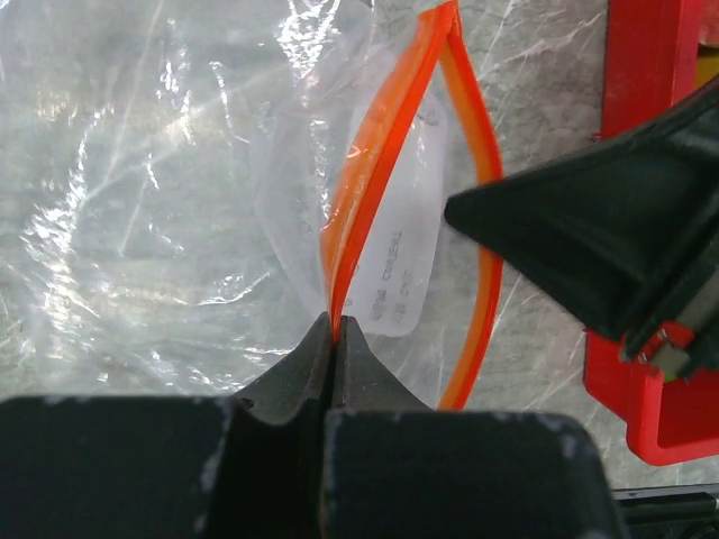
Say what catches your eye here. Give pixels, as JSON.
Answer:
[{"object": "orange-red zipper", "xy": [371, 190]}]

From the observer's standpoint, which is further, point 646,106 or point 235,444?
point 646,106

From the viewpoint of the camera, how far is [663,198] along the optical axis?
128 millimetres

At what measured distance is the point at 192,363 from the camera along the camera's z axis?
0.956 feet

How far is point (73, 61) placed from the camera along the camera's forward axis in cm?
24.3

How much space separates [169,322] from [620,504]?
0.418 metres

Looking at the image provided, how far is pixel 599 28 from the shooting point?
301 millimetres

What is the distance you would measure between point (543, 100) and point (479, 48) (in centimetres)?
5.8

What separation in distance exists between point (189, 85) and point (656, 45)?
27.4 centimetres

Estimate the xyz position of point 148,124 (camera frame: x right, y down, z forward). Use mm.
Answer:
(-123, -88, 257)

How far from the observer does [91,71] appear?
0.246 meters

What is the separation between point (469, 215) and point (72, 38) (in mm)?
238

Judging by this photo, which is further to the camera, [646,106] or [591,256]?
[646,106]

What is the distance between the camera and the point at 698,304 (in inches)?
4.85

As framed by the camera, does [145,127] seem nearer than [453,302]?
Yes

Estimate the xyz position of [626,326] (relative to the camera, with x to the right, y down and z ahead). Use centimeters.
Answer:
(8.7, 1.8, 14.2)

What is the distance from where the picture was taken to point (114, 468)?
3.0 centimetres

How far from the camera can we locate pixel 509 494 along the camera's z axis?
29mm
